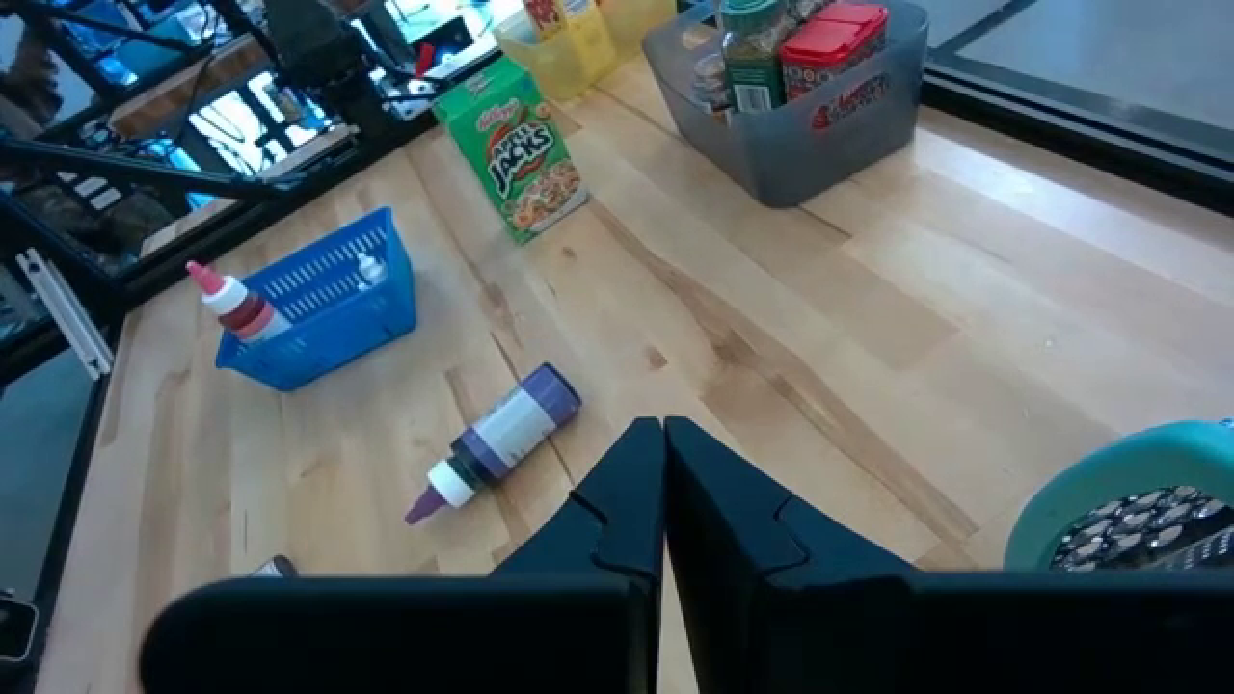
Question: What does the green cereal box measure across?
Answer: 6.8 cm

Question: how long is the green cereal box
Answer: 12.6 cm

Question: is the purple-capped bottle thinner than 7 cm across
(yes/no)
Answer: Yes

Question: In the actual world, the green cereal box near column 494, row 112 is how far from the grey bin near column 785, row 157?
Answer: 20.9 cm

Question: Between the green cereal box and the purple-capped bottle, which is nearer the lens?
Answer: The purple-capped bottle

